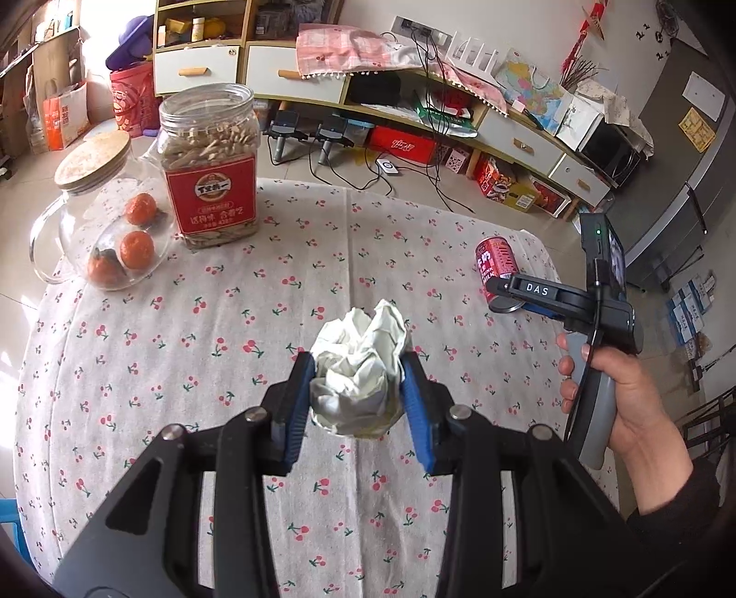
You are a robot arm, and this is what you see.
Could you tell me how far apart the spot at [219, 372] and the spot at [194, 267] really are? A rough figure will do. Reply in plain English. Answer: ~111 millimetres
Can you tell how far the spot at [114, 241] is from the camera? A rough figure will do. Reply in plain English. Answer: 228 millimetres.
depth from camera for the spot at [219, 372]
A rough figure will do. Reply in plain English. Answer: About 202 millimetres.
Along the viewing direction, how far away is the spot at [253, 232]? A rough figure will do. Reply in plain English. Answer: Its depth is about 287 millimetres.
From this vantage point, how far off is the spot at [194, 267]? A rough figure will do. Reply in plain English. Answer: It's about 248 millimetres away.
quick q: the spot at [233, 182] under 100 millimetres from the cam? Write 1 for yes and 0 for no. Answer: 0
